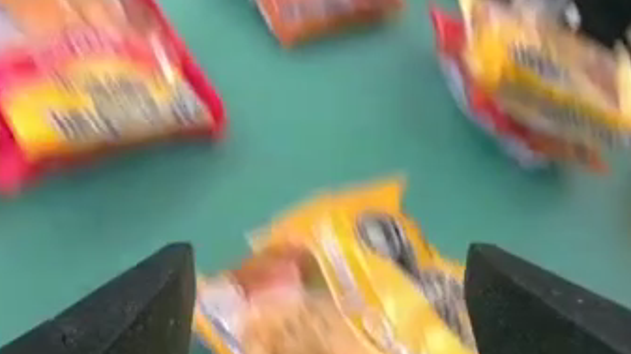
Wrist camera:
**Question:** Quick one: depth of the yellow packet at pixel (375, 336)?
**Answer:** about 22.5cm

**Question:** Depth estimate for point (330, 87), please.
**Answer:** about 42.9cm

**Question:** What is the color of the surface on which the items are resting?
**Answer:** Green

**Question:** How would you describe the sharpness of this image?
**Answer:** The image is noticeably blurry, and the printed text cannot be read clearly.

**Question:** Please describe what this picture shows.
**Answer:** The picture shows several colorful packets, mainly in yellow, red and orange, scattered on a green surface, with two dark gripper fingers visible at the lower edge.

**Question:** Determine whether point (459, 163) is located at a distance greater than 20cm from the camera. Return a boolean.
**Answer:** true

